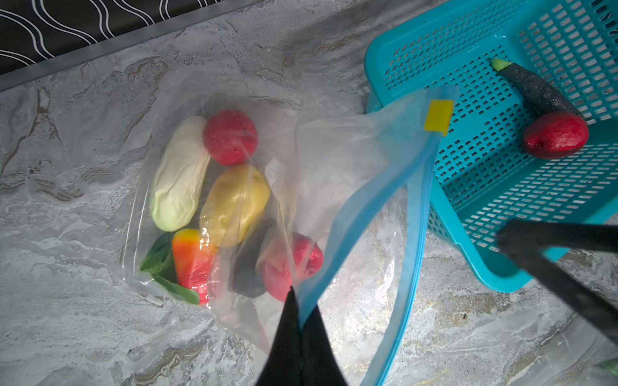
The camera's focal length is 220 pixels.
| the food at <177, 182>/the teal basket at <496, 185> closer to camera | the food |
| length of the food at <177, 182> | 125 mm |
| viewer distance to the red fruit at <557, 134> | 290 mm |
